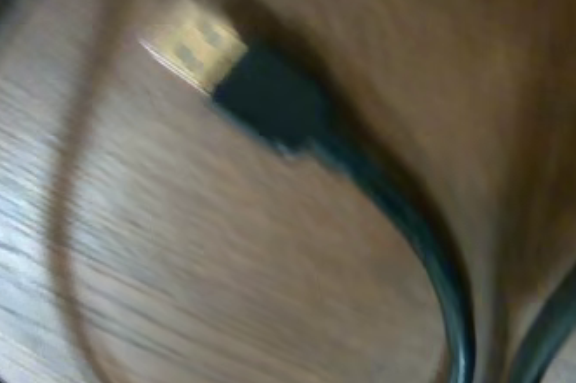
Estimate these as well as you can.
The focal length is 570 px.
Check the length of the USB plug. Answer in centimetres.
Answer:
It measures roughly 4cm.
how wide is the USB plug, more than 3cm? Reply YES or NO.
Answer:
NO
